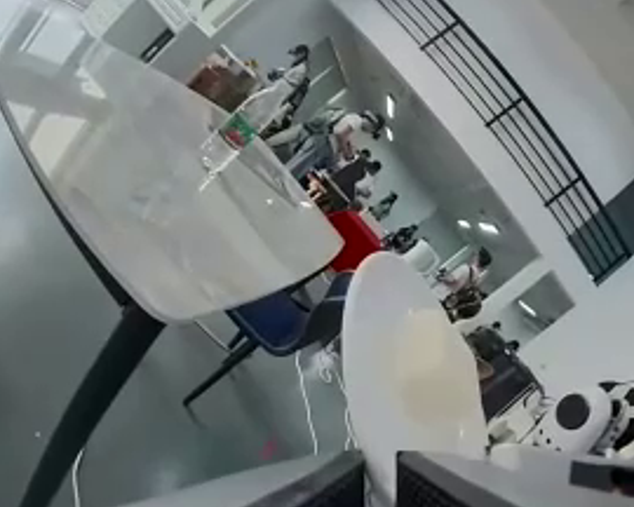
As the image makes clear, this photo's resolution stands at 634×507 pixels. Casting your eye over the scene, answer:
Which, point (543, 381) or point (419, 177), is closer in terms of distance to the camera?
point (543, 381)

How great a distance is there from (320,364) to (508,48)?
536.4 centimetres

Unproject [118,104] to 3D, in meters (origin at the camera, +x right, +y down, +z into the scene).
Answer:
(-0.355, -0.263, 0.583)

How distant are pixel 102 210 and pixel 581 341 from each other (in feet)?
17.139

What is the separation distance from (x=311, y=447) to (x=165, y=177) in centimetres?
147.2

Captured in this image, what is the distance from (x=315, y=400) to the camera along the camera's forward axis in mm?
1949

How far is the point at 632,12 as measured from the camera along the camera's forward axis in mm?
3727

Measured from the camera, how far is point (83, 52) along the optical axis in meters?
0.594

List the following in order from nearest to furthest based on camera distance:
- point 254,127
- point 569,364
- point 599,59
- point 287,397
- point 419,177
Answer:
point 254,127 < point 287,397 < point 569,364 < point 599,59 < point 419,177

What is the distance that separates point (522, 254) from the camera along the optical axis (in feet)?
17.537

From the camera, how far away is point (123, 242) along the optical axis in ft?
1.210

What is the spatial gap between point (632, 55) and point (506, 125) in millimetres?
2573

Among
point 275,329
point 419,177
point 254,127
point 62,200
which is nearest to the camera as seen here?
point 62,200

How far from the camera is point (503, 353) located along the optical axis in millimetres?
3821

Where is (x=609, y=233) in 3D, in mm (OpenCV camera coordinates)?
(4649, -393, 4536)

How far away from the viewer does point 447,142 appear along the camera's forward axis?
17.086 feet

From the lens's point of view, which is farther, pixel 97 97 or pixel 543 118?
pixel 543 118

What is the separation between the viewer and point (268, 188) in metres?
1.031

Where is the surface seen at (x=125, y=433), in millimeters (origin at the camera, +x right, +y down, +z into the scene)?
(-571, 508, 921)

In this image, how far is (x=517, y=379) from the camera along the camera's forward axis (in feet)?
11.269

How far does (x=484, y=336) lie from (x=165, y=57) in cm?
494.1

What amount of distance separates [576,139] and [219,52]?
526.0cm

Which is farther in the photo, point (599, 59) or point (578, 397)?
point (599, 59)
